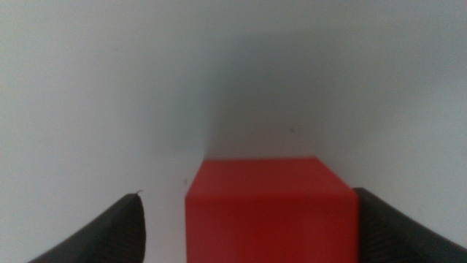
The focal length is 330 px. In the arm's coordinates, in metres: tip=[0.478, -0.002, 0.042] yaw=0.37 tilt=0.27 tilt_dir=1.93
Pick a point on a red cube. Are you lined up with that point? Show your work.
Red cube: pixel (269, 212)
Going straight down, the gripper lands at: (247, 212)
Gap right in the image ≈ 0.007 m
Gap up in the image ≈ 0.006 m
Image right, in the arm's axes = (cos(yaw), sin(yaw)) = (cos(0.37), sin(0.37)) = (0.932, 0.362)
Image up, in the arm's axes = (-sin(yaw), cos(yaw)) = (-0.362, 0.932)
Move = gap right · image right + gap up · image up = 0.007 · (0.932, 0.362) + 0.006 · (-0.362, 0.932) = (0.004, 0.008) m
New position = tip + move = (0.478, -0.002) + (0.004, 0.008) = (0.482, 0.006) m
Length of the move = √(0.004² + 0.008²) = 0.009 m
Lined up (within 0.02 m)? 0.009 < 0.02, so yes
